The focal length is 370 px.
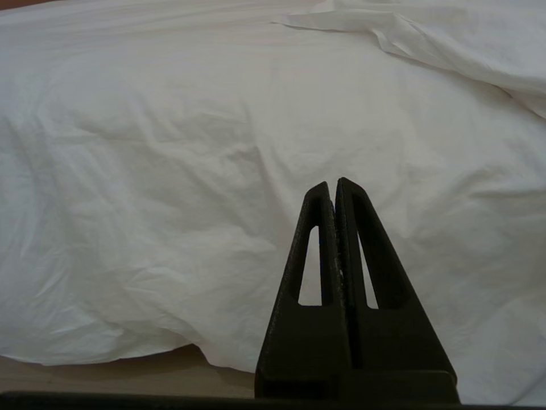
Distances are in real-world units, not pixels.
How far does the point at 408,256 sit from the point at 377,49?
0.26 m

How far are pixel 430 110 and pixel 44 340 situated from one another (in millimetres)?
579

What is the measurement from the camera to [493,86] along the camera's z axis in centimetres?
39.4

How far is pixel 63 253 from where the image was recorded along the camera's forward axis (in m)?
0.50

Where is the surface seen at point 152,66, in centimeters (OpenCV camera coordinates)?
(-15.3, -17.6, 48.4)

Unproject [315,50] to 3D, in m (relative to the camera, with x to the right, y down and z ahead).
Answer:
(0.056, -0.203, 0.483)

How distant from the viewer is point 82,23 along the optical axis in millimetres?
662

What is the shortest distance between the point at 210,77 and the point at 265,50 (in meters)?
0.09

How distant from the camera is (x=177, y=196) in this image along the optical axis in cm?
45.1

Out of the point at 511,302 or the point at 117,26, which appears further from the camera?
the point at 117,26

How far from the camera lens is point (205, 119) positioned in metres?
0.43

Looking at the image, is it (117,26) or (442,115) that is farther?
(117,26)

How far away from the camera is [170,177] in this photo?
44.8cm

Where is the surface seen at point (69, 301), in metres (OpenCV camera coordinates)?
(-0.269, 0.128, 0.507)

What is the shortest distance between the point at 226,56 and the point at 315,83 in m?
0.13

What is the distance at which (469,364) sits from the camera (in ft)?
1.47

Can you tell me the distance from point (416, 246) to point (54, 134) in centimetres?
44.8

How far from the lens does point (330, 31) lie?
521 mm

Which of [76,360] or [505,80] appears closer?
[505,80]

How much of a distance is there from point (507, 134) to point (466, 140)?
1.66 inches

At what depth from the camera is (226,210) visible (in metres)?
0.45
